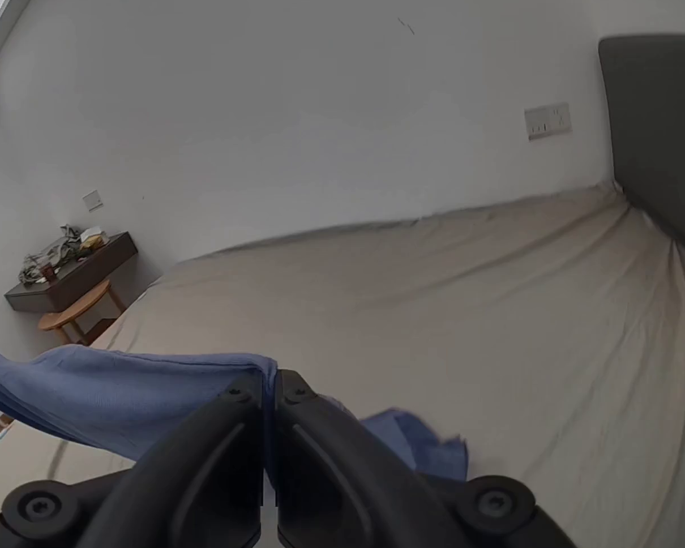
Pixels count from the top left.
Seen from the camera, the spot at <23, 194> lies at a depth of one hundred forty-four centimetres.
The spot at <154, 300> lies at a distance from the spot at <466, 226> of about one hundred twenty-three centimetres.
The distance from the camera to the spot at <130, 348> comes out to ninety-one centimetres.
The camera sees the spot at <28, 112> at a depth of one hundred fourteen centimetres.
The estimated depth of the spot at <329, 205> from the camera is one hundred twenty-one centimetres.
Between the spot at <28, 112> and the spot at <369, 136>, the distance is two hundred eight centimetres.
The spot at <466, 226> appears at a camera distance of one hundred centimetres.
